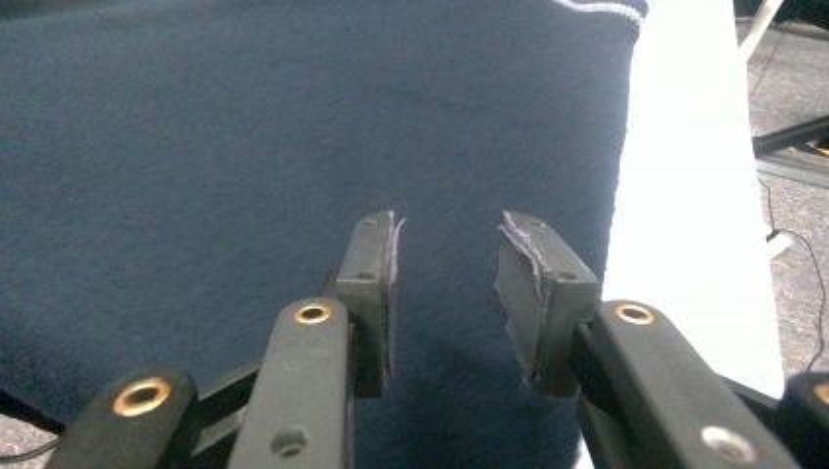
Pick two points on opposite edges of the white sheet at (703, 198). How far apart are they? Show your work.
Actual size: about 5.9 cm
Edges: (614, 208), (760, 193)
Size in the image = sqrt((760 - 614)^2 + (208 - 193)^2) = 147 px
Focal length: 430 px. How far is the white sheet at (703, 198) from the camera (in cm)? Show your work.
Depth = focal length * actual size / size in the image = 430 * 5.9 / 147 = 17.3 cm
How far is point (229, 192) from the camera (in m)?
0.18
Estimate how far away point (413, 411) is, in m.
0.10
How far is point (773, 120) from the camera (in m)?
1.26
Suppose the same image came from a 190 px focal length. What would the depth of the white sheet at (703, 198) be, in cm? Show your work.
Depth = focal length * actual size / size in the image = 190 * 5.9 / 147 = 7.6 cm
